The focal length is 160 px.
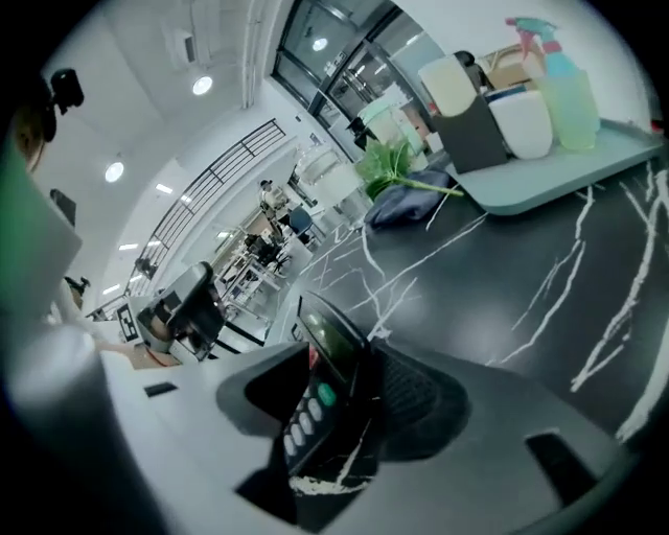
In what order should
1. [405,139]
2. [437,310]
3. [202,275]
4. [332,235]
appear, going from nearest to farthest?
[437,310], [202,275], [405,139], [332,235]

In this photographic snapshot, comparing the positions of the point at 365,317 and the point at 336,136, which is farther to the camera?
the point at 336,136

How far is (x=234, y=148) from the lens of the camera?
3306 mm

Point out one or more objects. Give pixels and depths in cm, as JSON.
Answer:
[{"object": "calculator", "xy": [320, 389], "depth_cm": 8.8}]

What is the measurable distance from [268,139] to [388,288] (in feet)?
18.16

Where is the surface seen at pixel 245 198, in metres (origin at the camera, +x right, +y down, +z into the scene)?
(-2.631, -1.900, 3.851)

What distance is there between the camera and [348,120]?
119.56 inches

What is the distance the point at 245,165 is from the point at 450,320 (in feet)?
16.96

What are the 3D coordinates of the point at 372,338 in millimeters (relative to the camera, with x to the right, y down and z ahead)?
(28, 61, 124)

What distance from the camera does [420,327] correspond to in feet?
0.34

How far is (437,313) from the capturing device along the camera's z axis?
0.10m

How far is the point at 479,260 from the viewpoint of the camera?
101 mm

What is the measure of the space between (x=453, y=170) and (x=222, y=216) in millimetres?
4933

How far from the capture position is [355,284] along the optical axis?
0.19 m

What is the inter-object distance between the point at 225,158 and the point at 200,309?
5.17 metres

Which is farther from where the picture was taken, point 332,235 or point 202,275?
point 332,235

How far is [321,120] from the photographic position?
3.34 meters

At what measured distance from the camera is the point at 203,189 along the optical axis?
314.3cm
